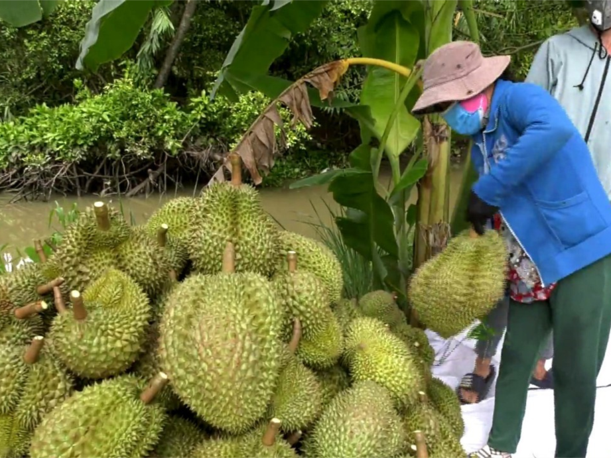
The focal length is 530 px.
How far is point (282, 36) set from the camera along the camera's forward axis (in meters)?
2.06

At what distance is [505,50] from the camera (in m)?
5.44

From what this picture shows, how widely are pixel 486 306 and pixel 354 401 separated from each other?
22.8 inches

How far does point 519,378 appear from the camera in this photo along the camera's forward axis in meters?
1.87

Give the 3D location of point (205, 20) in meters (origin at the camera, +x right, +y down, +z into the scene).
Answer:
(-1.49, -3.12, 7.75)

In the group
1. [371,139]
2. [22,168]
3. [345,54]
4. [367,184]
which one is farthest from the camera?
[345,54]

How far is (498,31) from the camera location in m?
7.51

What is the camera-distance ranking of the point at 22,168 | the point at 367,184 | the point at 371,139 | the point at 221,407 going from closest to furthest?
the point at 221,407 < the point at 367,184 < the point at 371,139 < the point at 22,168

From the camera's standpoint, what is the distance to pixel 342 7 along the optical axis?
767 cm

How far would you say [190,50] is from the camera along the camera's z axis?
8.03 metres

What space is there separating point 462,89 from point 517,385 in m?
1.03

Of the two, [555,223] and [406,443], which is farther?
[555,223]

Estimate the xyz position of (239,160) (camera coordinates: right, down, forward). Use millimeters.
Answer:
(-172, -176, 1346)

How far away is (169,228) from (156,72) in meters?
6.83

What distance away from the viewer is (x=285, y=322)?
4.02 feet

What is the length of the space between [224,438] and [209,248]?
0.42m

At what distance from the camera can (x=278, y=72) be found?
28.5 feet

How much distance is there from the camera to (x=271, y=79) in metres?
1.90

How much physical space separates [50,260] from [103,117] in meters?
5.75

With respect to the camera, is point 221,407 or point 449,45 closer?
point 221,407

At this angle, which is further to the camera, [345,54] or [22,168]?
[345,54]

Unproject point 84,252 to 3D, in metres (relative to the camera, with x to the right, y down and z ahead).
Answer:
(-0.52, 0.05, 1.21)

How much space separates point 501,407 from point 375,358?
0.83 meters
